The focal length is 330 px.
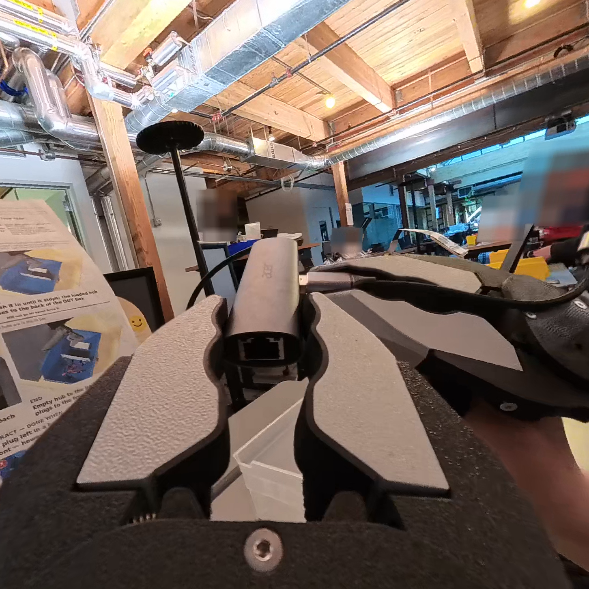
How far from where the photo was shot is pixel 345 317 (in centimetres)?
11.5

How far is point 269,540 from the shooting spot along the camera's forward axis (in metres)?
0.048

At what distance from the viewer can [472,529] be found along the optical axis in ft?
0.182

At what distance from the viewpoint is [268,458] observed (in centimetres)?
46.3

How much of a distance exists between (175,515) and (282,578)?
0.021 meters

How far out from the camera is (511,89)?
16.386 ft

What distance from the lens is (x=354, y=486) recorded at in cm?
6.4

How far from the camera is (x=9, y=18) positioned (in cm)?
208.8

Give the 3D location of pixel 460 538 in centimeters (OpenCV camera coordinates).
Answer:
(2.8, 4.1, 5.4)

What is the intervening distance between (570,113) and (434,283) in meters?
7.338

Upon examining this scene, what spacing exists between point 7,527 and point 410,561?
6.5cm

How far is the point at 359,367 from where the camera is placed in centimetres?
9.1

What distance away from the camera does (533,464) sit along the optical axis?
0.555ft

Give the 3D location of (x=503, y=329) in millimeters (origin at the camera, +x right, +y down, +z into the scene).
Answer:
(100, 19, 168)

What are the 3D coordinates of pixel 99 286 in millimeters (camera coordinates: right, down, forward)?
(-273, -9, 434)
